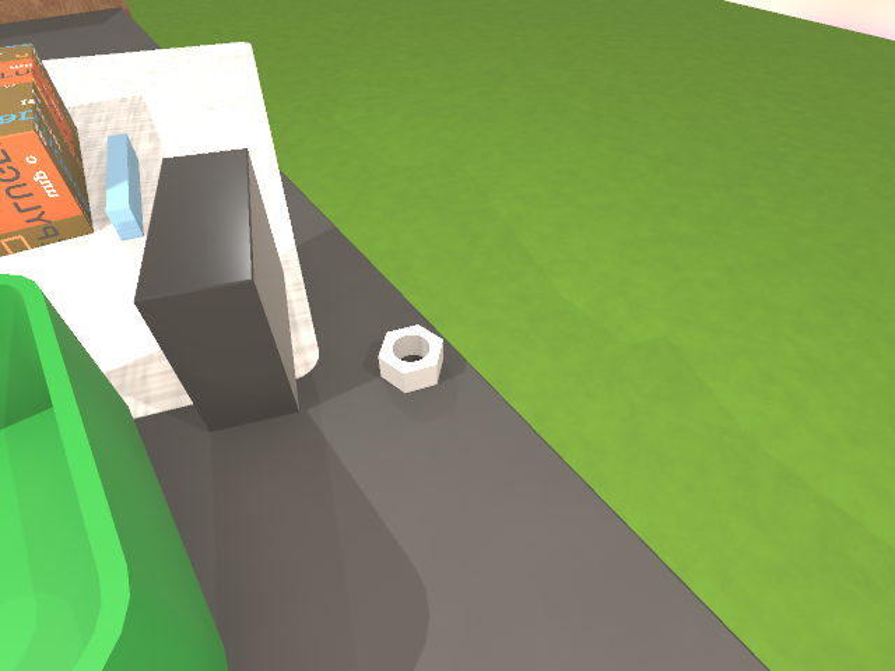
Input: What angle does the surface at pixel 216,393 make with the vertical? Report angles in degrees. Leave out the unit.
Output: 0
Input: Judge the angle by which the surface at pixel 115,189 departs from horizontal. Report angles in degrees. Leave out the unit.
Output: 0
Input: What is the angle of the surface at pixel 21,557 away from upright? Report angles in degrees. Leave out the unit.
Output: 90
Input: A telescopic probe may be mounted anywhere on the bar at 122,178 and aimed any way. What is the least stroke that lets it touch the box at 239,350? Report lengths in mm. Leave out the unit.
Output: 91
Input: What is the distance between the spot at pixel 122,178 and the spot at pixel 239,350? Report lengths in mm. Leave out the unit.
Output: 260
